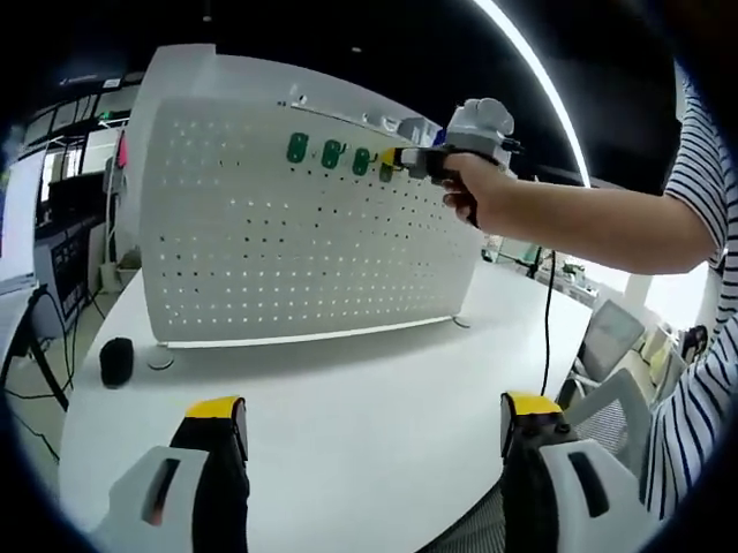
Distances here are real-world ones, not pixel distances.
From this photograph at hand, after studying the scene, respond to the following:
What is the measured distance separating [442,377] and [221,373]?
362 mm

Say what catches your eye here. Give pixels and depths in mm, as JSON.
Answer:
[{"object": "white bench", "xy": [346, 415], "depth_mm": 285}, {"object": "newest hook", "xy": [385, 168], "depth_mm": 374}]

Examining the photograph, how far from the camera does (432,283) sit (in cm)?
54.9

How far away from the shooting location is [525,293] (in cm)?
116.5

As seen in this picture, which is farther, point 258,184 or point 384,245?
point 384,245

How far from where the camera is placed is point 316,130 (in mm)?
292

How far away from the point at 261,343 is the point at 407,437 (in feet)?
0.91

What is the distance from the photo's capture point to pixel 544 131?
7.971 feet

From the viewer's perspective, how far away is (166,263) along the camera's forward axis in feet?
0.82

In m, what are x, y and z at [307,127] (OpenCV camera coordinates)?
(-0.089, -0.220, 0.283)

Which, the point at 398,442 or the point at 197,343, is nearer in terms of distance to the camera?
the point at 398,442

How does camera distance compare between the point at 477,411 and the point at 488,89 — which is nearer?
the point at 477,411

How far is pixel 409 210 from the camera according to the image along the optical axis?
0.43m

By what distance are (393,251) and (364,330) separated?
17.3cm

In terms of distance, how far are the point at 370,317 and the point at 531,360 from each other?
42.0 centimetres

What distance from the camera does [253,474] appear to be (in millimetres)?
170

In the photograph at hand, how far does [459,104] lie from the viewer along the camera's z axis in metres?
2.52

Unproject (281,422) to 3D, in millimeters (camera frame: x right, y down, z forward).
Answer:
(-109, 168, 249)
